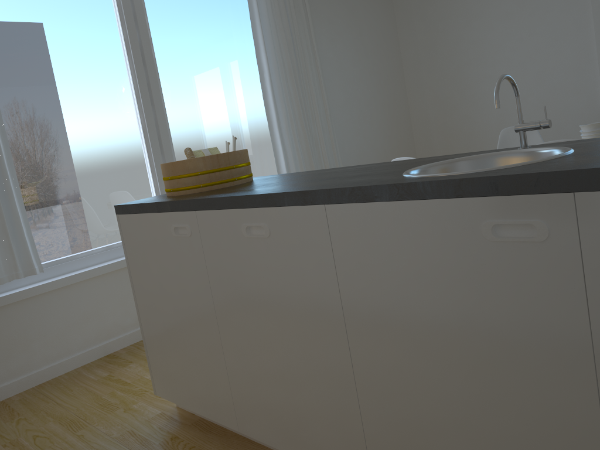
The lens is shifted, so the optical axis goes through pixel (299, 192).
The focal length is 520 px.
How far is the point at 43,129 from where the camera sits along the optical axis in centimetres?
308

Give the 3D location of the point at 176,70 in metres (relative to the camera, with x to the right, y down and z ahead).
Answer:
(-0.89, -0.88, 3.74)

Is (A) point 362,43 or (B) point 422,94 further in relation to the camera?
(B) point 422,94

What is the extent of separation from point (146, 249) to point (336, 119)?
3043mm

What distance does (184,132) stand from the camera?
376 centimetres

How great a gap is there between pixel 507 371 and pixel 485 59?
446cm

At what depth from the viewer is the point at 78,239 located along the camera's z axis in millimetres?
3184

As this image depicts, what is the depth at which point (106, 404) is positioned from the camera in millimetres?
2496

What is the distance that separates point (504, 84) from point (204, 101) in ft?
9.40

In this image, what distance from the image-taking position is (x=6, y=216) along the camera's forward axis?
2771 millimetres

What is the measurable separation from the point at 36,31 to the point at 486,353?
10.1ft

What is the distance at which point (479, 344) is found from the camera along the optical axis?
1111mm

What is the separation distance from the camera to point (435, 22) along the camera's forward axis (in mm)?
5275

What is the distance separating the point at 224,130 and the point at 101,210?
1.15 metres

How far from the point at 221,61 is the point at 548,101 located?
2.93 m

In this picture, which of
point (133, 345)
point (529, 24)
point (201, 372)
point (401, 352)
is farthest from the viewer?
point (529, 24)

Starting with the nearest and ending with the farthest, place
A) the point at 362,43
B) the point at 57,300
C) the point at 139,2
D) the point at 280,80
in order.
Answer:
the point at 57,300 < the point at 139,2 < the point at 280,80 < the point at 362,43

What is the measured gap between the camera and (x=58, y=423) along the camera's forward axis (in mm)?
2378

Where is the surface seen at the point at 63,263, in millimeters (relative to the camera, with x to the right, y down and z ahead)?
(-1406, 426, 3084)

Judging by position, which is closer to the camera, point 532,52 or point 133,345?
point 133,345

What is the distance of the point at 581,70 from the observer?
4.44 m

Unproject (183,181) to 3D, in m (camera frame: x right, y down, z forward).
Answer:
(-0.47, -0.04, 2.07)

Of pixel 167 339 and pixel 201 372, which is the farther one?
pixel 167 339
